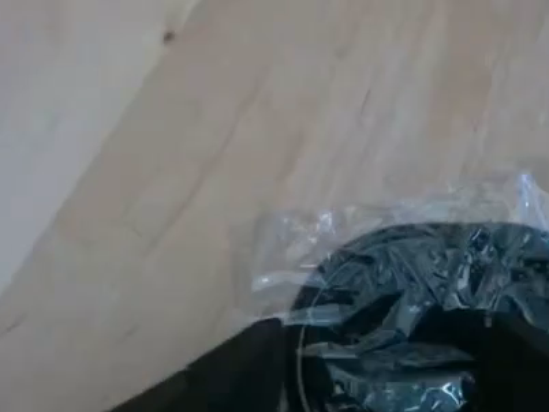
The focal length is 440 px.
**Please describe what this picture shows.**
The picture shows a dark, rounded object covered in clear, crinkled plastic at the lower right, resting on a pale wooden surface, with a black shape along the bottom edge.

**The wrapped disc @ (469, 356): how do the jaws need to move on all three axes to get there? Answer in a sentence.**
To land the fingertips on the wrapped disc @ (469, 356), translate the gripper 19 mm right, 2 mm down and 9 mm back.

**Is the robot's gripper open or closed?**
It cannot be determined clearly.

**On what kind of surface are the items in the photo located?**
A light wooden surface.

